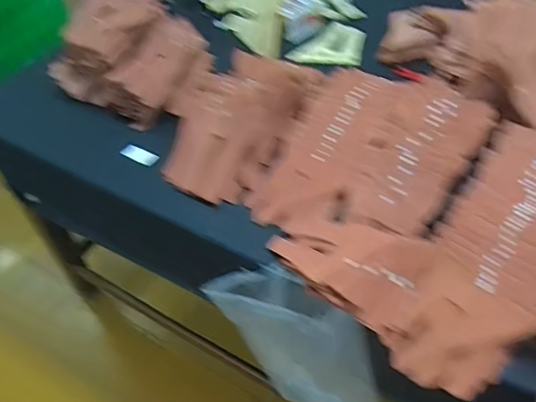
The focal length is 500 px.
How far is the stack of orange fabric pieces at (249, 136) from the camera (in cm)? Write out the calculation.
Edge pixels: (270, 58), (187, 194)
Real span ≈ 31.5 cm
Span in the image = √((270 - 187)² + (194 - 58)²) = 159 px
Distance from the camera = focal length · real span / span in the image = 500 · 31.5 / 159 = 99.1 cm
